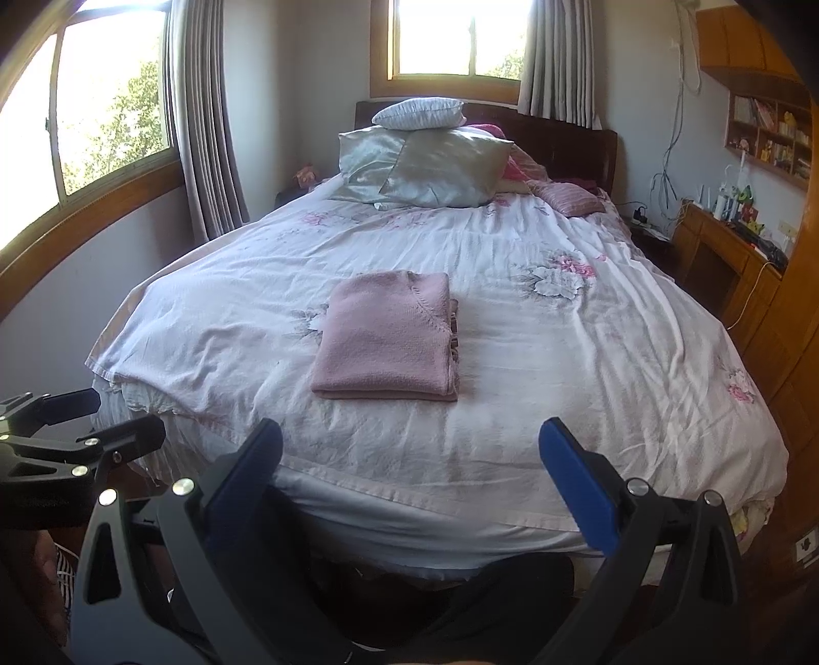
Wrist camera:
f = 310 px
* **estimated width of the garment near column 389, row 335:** 21.2 centimeters
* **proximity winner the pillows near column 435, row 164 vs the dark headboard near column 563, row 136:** the pillows
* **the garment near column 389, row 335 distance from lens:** 47.7 centimeters
